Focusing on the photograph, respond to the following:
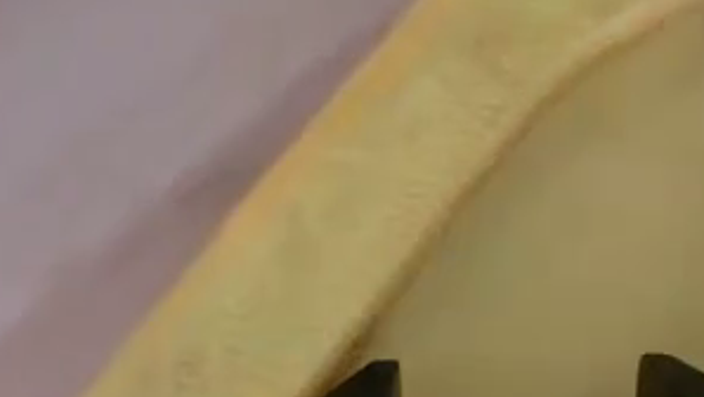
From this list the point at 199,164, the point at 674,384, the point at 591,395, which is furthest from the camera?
the point at 199,164

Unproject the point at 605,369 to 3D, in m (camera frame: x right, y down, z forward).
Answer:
(0.045, 0.030, 0.130)

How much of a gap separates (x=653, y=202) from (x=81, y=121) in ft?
0.373

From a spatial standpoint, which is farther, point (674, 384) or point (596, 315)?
point (596, 315)

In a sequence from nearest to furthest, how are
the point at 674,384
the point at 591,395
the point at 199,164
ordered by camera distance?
the point at 674,384
the point at 591,395
the point at 199,164

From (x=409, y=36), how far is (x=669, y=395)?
8.0 cm

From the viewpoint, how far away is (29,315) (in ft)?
0.530

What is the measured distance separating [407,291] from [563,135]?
4.1 centimetres

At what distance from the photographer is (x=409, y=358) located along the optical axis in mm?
140

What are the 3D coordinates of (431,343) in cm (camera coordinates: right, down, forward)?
(1.5, 2.7, 13.9)

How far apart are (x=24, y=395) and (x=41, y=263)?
0.027 meters

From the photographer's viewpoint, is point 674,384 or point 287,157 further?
point 287,157

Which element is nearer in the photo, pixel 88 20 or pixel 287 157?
pixel 287 157

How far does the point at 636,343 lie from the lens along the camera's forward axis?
5.10 inches

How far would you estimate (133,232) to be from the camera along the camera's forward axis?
15.8 centimetres

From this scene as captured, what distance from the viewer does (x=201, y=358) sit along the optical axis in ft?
0.459

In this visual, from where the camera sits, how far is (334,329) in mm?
135

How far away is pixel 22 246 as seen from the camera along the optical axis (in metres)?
0.164

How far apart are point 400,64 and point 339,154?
1.9 centimetres

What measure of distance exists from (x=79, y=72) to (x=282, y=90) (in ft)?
0.143

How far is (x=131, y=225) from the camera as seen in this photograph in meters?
0.158

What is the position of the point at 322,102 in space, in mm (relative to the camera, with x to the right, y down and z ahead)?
(-5, -18, 151)

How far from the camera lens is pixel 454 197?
134mm
